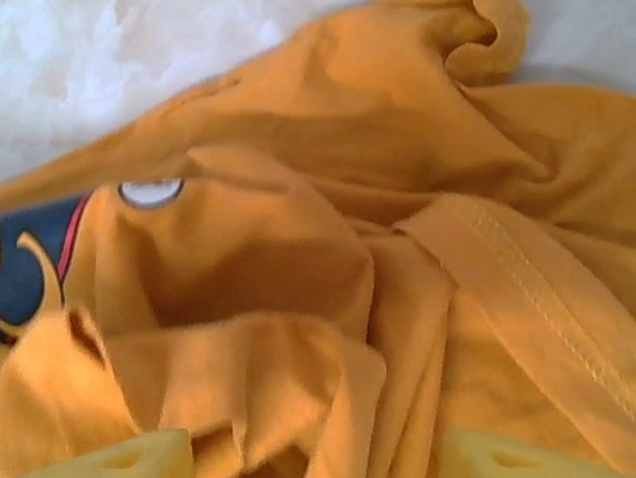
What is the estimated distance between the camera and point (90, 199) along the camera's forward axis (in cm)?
18.6

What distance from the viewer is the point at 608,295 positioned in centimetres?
17.4

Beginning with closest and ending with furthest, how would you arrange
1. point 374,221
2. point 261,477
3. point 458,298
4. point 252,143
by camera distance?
point 261,477 → point 458,298 → point 374,221 → point 252,143

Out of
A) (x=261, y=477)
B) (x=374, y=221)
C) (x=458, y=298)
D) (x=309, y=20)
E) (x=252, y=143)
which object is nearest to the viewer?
(x=261, y=477)

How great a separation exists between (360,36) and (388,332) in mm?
106

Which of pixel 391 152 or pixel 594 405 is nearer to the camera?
pixel 594 405

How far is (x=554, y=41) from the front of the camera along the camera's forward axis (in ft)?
0.732

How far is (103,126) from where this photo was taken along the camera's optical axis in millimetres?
275

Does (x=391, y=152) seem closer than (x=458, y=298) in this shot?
No

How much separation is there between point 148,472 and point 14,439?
0.257 feet

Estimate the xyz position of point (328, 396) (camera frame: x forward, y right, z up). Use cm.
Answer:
(15.5, 0.3, -4.0)

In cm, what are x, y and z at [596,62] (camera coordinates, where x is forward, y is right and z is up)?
(21.8, 10.0, 6.3)

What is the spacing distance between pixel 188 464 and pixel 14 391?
68 millimetres

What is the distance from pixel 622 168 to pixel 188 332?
15.1 centimetres

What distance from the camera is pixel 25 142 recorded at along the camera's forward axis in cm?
28.6

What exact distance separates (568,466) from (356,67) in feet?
0.544

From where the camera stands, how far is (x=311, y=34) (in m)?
0.224

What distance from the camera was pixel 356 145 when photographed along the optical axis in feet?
0.706

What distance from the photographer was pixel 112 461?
3.12 inches

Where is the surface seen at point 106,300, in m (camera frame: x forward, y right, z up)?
(0.181, -0.063, -0.018)

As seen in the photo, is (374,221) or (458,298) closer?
(458,298)

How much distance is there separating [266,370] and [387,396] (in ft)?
0.132

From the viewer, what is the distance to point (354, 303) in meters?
0.179
